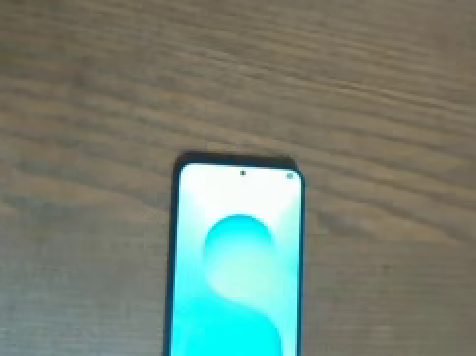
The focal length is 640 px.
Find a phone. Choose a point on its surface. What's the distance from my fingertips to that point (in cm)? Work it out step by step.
Where the fingertips would meet: at (203, 342), depth ≈ 9.5 cm
Phone: at (237, 211), depth ≈ 34.9 cm
Forward = object depth − fingertip depth = 34.9 − 9.5 = 25.4 cm
Right of the fingertips ≈ 1.5 cm
Down from the fingertips ≈ 1.8 cm
Distance = √(forward² + right² + down²) = √(25.4² + 1.5² + 1.8²) = 25.5 cm
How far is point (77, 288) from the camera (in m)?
0.32
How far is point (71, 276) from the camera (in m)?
0.32
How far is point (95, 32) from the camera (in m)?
0.34
